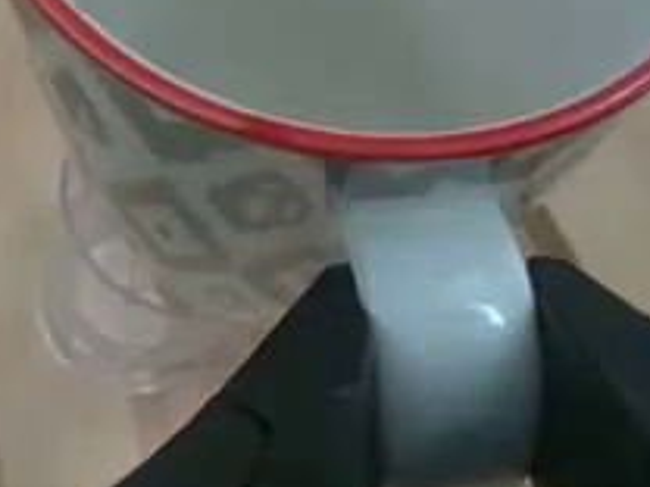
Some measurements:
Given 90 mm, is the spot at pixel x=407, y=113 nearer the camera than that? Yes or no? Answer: no
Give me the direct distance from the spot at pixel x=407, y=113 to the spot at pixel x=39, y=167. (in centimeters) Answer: approx. 24.5 cm
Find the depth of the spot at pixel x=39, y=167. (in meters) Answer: approx. 0.366 m
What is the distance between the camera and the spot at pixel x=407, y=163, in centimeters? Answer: approx. 9.3 cm
